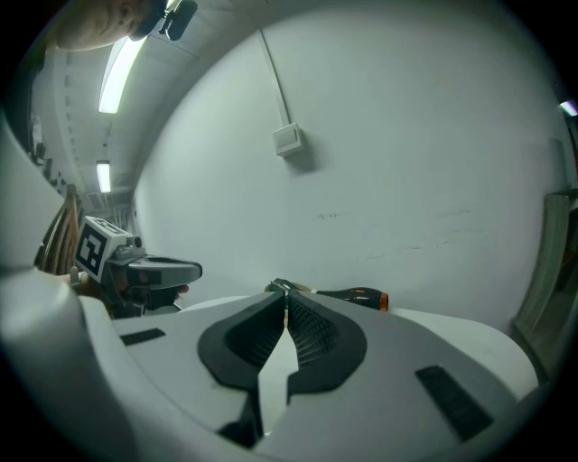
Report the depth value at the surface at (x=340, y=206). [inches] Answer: 16 in.
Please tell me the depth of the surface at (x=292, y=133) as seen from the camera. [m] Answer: 0.37 m.
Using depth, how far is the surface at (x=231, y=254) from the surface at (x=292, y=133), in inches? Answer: 23 in.
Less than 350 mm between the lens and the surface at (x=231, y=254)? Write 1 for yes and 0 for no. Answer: 0
